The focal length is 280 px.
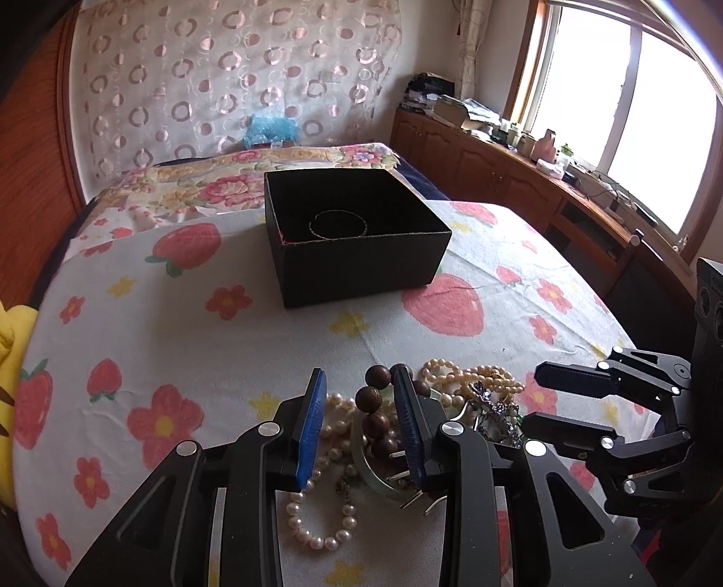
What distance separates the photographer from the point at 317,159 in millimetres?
1150

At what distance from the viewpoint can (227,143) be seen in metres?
1.541

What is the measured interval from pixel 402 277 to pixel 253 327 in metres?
0.118

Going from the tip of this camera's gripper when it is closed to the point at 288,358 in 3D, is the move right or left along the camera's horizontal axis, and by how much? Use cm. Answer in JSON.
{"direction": "left", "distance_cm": 4.6}

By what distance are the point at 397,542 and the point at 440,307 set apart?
0.177 metres

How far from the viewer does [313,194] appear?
25.9cm

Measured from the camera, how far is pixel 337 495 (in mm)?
119

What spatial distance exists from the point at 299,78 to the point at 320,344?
205.2cm

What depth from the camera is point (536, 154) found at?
1.204 metres

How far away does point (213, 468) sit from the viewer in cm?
6.2

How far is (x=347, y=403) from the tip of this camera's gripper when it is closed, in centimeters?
3.0

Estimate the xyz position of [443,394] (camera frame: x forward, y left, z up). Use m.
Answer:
(0.151, -0.048, -0.051)

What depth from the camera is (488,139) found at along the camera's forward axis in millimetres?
1334

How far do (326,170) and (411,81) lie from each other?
2203 mm

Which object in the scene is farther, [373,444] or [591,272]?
[591,272]

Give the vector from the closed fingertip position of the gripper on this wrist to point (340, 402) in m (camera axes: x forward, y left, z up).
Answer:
(0.022, 0.012, -0.020)

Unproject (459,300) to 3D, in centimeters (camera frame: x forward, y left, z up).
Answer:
(23.5, -8.6, 0.6)

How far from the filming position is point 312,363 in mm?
173

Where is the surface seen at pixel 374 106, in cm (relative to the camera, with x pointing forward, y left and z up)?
(173.7, -10.4, 154.4)

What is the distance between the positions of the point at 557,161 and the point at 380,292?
5.432 feet

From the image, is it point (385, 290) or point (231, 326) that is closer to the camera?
point (231, 326)

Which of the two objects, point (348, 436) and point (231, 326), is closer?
point (348, 436)

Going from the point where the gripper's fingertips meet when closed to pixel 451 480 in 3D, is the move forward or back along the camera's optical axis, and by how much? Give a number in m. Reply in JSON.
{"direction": "back", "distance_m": 0.068}

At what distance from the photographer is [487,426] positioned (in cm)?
14.0

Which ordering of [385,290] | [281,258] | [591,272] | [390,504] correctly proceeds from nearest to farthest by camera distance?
[390,504], [281,258], [385,290], [591,272]

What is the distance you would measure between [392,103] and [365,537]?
2.412 meters

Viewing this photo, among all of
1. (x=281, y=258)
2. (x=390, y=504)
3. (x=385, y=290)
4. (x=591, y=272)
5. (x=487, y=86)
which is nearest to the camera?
(x=390, y=504)
